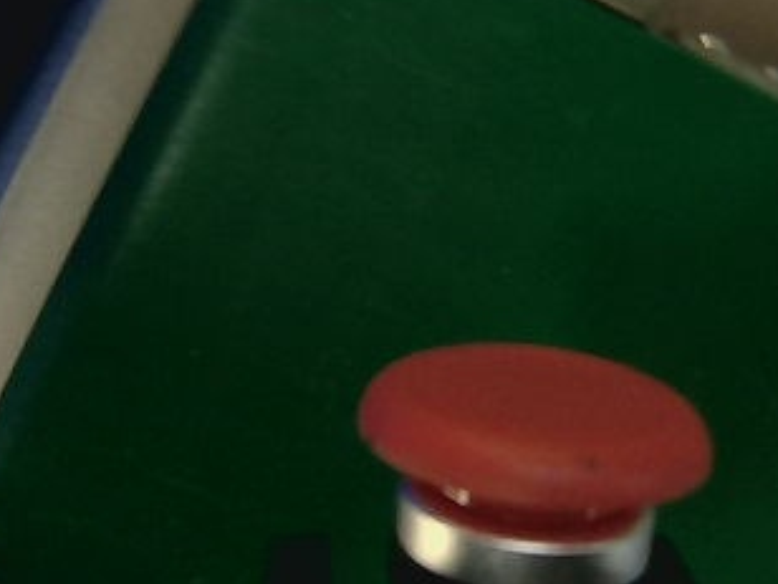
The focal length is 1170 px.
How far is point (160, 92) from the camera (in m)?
0.22
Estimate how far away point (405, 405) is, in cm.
14.8
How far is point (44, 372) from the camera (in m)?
0.22
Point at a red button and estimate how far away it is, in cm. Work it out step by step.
Position in the image: (536, 438)
Endpoints: (365, 438), (708, 438)
Apparent span = 708 − 365 = 343 px
True span ≈ 4.3 cm
Depth = focal length × true span / apparent span = 1170 × 4.3 / 343 = 14.7 cm
